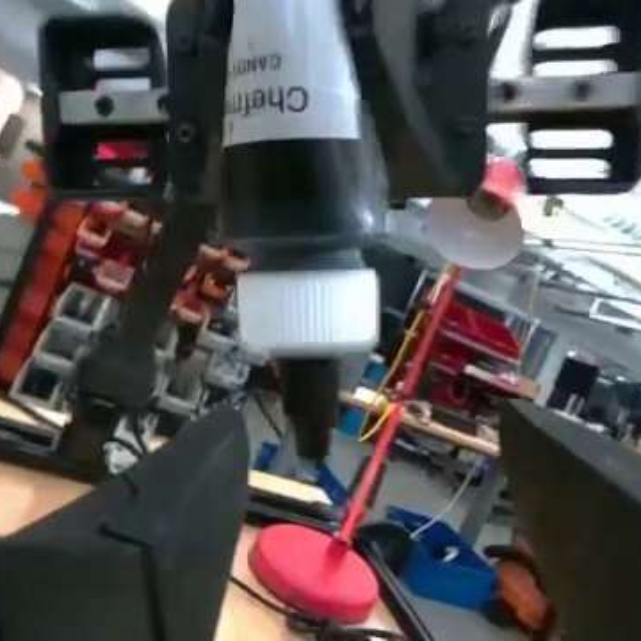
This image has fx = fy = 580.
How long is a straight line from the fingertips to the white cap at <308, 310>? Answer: 2.6 cm from the fingertips.
